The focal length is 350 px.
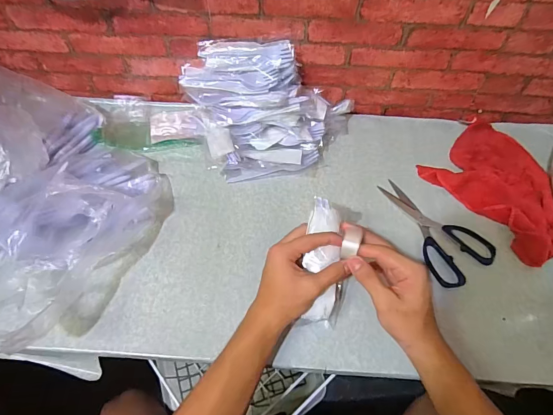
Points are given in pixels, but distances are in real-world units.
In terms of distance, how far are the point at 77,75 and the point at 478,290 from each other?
2.352 feet

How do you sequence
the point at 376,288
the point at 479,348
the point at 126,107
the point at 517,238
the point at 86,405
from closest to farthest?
the point at 376,288, the point at 479,348, the point at 517,238, the point at 126,107, the point at 86,405

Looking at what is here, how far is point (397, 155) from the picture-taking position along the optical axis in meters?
0.594

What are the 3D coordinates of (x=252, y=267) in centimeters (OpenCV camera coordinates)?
(-3.2, 8.2, 48.0)

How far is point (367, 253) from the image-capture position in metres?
0.407

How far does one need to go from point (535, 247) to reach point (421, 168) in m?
0.191

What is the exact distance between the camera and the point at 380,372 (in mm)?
409

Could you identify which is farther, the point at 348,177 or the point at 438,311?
the point at 348,177

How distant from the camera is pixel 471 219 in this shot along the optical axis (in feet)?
1.716

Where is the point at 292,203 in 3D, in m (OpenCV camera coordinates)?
(0.024, -0.006, 0.534)

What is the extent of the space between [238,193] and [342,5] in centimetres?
30.9

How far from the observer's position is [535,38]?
0.523 metres

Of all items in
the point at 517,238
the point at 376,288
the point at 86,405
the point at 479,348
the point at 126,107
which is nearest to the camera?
the point at 376,288

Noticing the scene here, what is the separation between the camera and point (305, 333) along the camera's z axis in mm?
434

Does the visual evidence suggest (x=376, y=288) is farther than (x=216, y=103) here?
No

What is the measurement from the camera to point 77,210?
47.3 centimetres

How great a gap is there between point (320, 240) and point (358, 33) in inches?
13.07

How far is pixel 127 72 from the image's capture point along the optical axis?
600 millimetres

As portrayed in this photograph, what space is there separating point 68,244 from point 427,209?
511mm

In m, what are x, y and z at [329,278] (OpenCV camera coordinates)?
(0.060, 0.080, 0.398)

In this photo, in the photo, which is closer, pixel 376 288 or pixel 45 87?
pixel 376 288

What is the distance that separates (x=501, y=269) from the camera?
48.2cm

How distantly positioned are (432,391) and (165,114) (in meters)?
0.564
